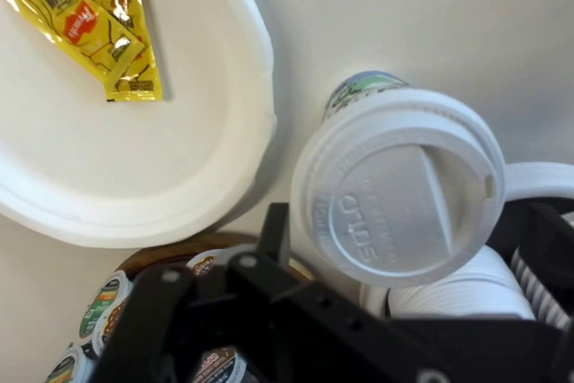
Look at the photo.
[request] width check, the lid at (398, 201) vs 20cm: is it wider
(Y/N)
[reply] N
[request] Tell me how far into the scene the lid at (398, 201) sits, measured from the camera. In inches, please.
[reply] 6.6
